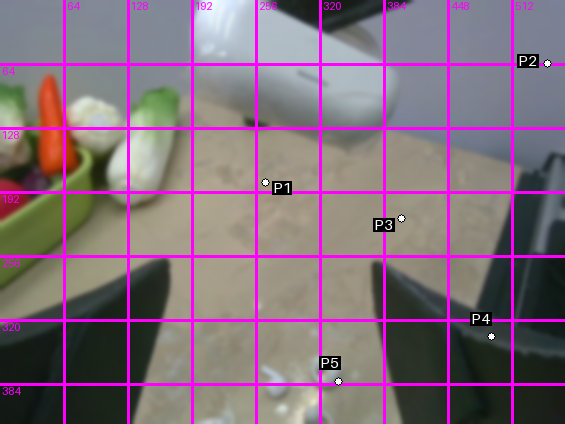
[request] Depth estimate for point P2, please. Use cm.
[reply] 50.4
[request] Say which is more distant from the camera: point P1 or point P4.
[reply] point P1
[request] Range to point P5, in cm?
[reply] 29.6
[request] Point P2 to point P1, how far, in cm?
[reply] 45.5
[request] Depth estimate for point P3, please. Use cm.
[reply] 46.2
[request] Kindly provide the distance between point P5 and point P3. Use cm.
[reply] 24.2
